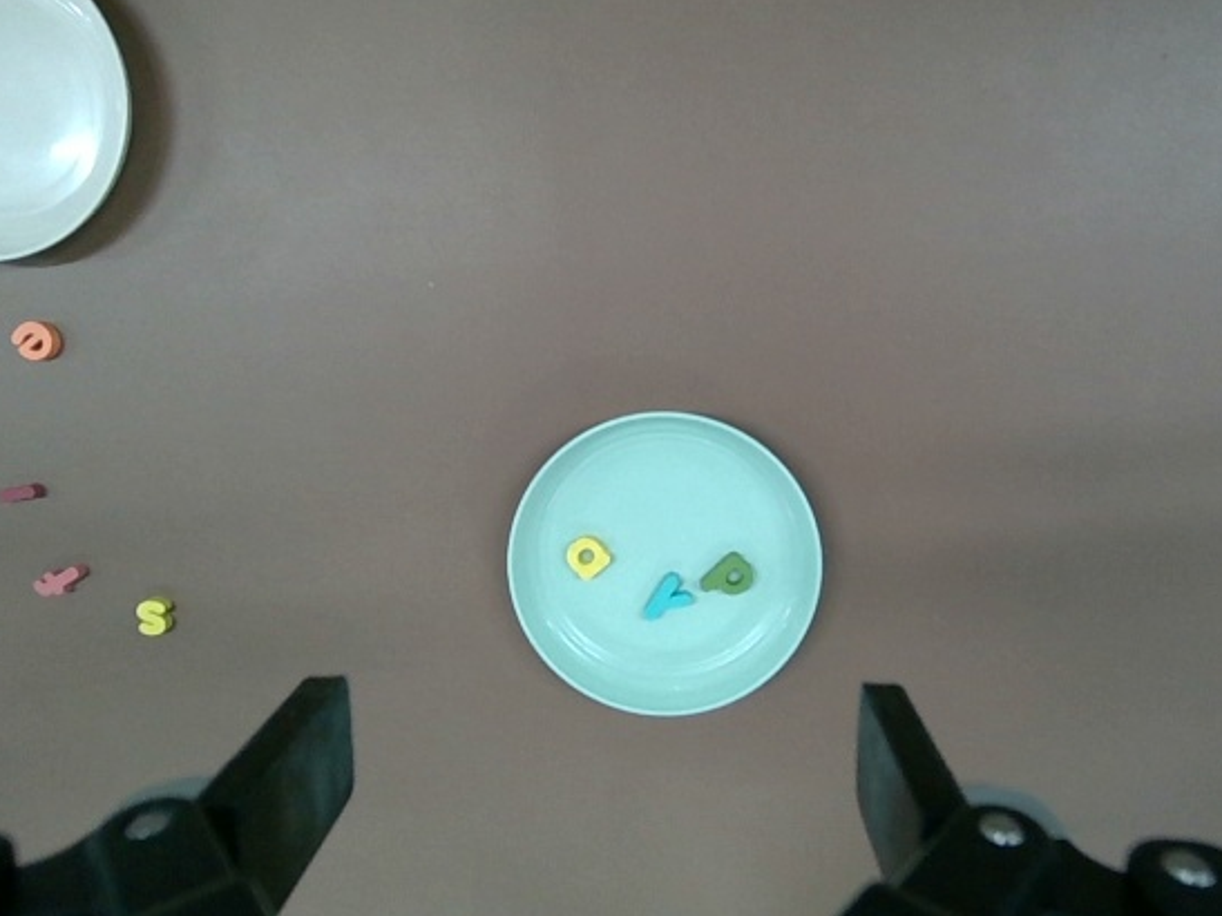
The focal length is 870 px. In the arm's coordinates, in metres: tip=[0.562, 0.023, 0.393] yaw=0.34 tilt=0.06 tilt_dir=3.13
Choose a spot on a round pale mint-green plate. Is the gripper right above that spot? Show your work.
Round pale mint-green plate: at (675, 490)
Spot straight below the gripper: (679, 426)
Gap right in the image: about -0.004 m
Gap up in the image: about -0.044 m
Image right, in the arm's axes = (cos(yaw), sin(yaw)) = (cos(0.34), sin(0.34)) = (0.943, 0.333)
Image up, in the arm's axes = (-sin(yaw), cos(yaw)) = (-0.333, 0.943)
Move = gap right * image right + gap up * image up = -0.004 * (0.943, 0.333) + (-0.044) * (-0.333, 0.943) = (0.011, -0.043) m
Goal = tip + move = (0.562, 0.023) + (0.011, -0.043) = (0.573, -0.020) m
Distance to move = sqrt(0.011^2 + (-0.043)^2) = 0.044 m
Lined up (within 0.02 m)? 0.044 >= 0.02, so no
